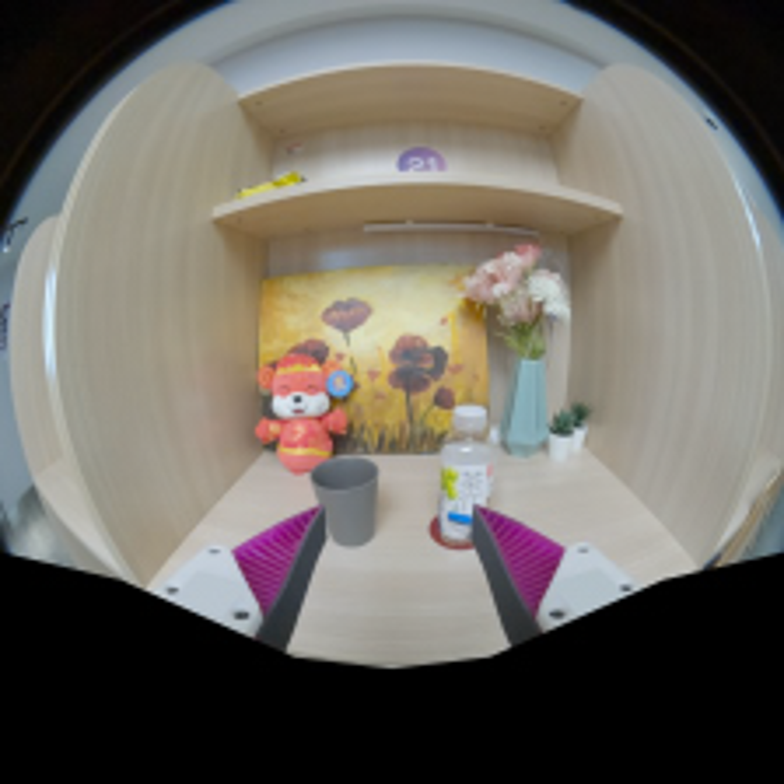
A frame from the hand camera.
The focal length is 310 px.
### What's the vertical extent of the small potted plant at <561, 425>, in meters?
0.090

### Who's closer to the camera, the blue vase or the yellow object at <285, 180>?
yellow object

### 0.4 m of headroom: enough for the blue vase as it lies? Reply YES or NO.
YES

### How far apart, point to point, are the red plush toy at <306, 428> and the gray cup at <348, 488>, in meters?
0.182

